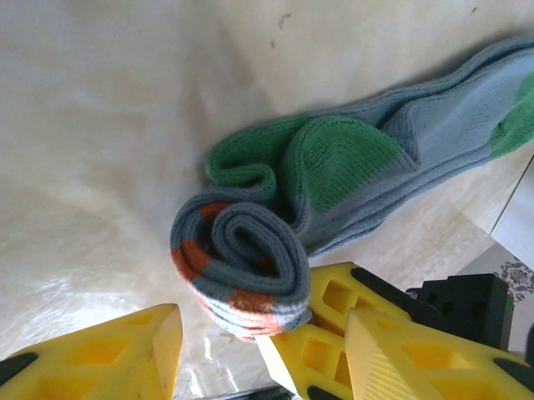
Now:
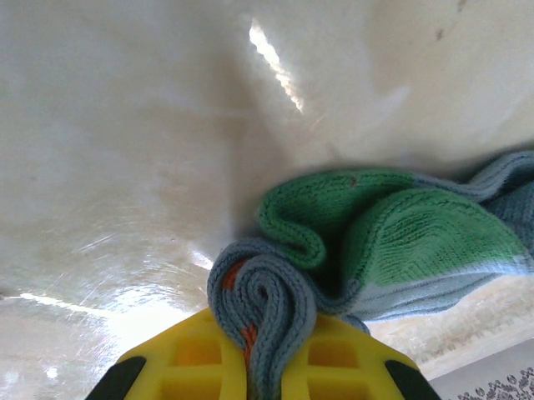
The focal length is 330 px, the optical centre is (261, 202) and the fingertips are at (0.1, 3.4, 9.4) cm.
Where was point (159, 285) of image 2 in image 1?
[93, 266]
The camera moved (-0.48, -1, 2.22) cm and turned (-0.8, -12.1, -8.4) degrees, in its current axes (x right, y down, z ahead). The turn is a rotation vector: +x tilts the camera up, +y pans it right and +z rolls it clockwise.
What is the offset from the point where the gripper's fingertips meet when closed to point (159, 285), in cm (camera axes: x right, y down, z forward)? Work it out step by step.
Same point in image 1: (93, 266)
Lens distortion: small
Corrected for the turn = (93, 266) rotated by (0.8, 12.1, 8.4) degrees = (167, 238)
Disparity in y = 238 - 285 = -47 px
Pixels from centre = 238 - 202 = 36 px
Depth = (focal length · move down - pixels from centre · move ahead) / disparity = (330 · (-1) - 36 · 2.22) / (-47) = (-330 - 79.92) / (-47) = -409.92 / (-47) = 8.7 cm
Right of the camera = (x - centre x) · depth / focal length = (159 - 261) · 8.7 / 330 = -2.7 cm
Down from the camera = (y - centre y) · depth / focal length = (285 - 202) · 8.7 / 330 = 2.2 cm
Offset = (right, down, depth) - fingertips = (-2.7, 2.2, 8.7) - (0.1, 3.4, 9.4) = (-2.8, -1.2, -0.7) cm
Would closing now pinch that exact spot? maybe
